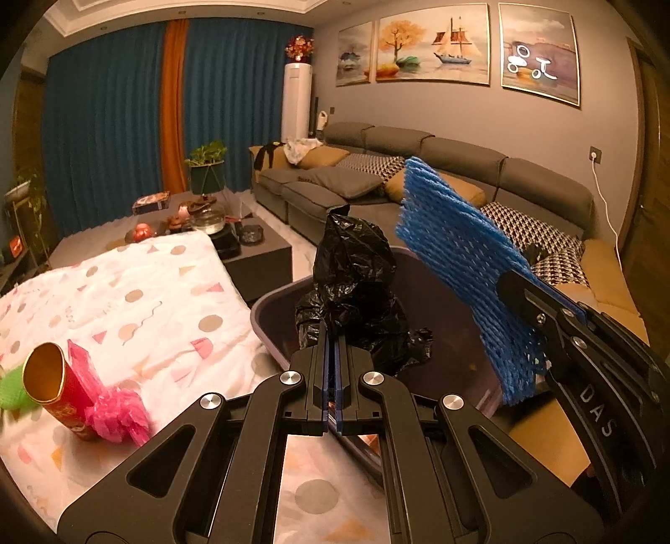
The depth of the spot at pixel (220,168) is 111.0 cm.
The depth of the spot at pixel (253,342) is 25.7 cm.
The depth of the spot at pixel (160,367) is 20.7 cm.
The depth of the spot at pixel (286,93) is 258.5 cm.
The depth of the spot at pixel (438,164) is 158.7 cm.
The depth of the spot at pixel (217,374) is 21.5 cm.
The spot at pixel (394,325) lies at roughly 12.4 cm from the camera.
